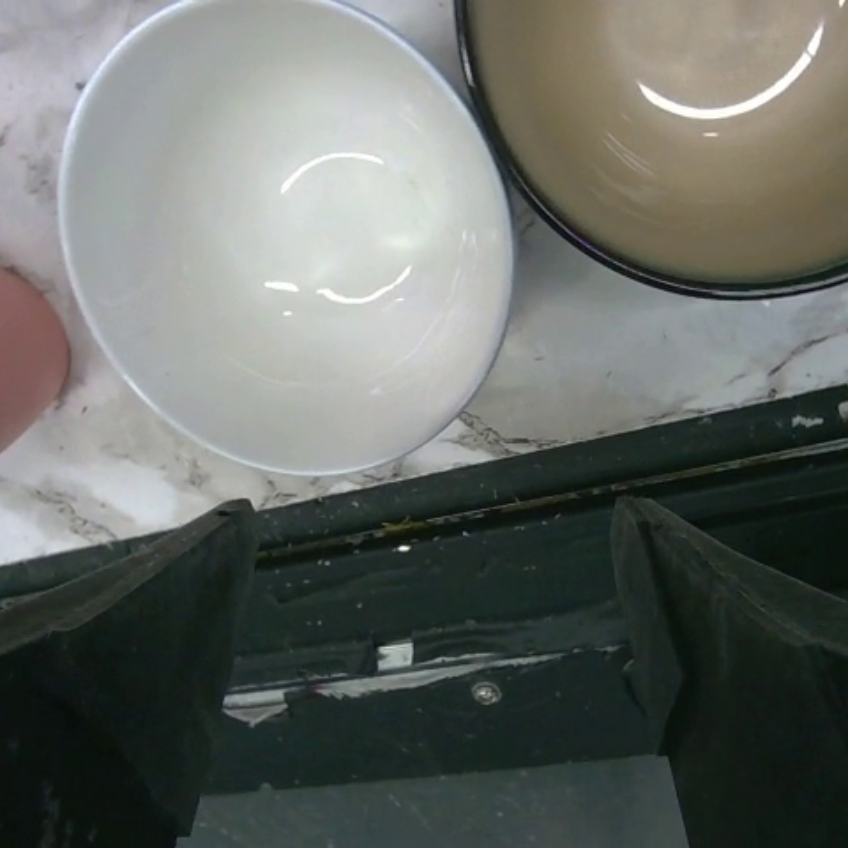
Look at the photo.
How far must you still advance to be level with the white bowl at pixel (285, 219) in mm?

122 mm

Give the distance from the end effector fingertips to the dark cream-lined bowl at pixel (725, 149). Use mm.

129 mm

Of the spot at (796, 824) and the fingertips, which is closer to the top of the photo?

the fingertips

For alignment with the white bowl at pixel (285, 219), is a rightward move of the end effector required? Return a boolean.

false

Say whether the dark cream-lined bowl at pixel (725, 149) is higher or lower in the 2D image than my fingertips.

higher

